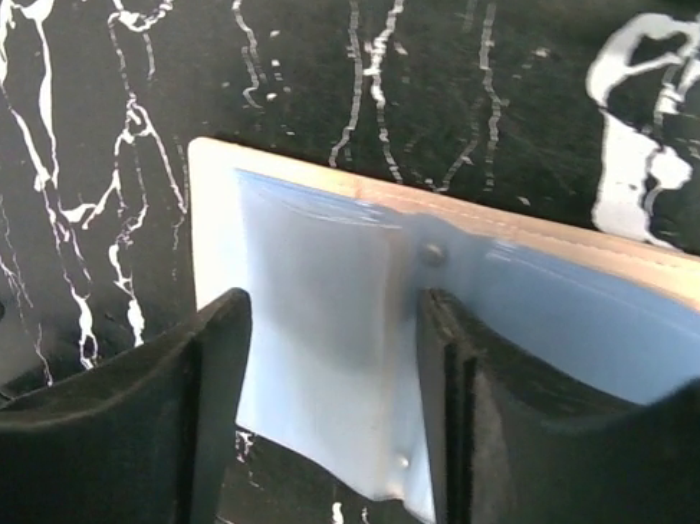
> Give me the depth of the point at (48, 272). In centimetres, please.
roughly 24.5 cm
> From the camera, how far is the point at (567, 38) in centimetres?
roughly 11.4 cm
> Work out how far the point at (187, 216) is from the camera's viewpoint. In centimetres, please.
roughly 19.0 cm
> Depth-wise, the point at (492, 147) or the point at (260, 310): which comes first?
the point at (492, 147)
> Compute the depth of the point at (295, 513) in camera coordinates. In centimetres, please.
roughly 22.3 cm
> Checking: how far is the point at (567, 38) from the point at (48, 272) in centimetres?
roughly 22.5 cm
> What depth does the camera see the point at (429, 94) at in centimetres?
roughly 13.3 cm
